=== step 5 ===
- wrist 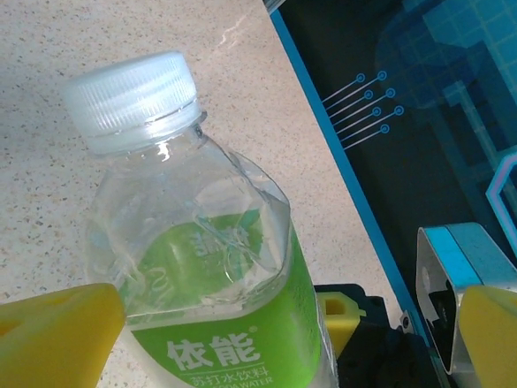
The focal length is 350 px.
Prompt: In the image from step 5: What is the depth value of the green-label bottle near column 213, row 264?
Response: 3.3 in

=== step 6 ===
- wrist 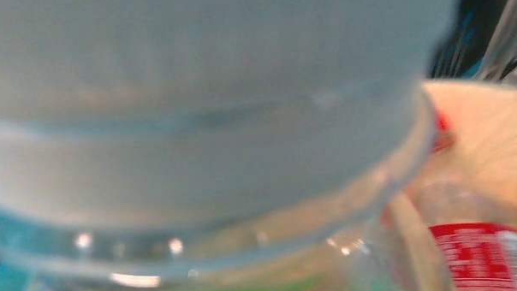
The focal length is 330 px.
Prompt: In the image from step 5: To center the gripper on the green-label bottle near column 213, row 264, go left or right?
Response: left

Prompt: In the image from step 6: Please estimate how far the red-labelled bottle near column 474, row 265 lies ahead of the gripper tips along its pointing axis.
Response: 1.4 in

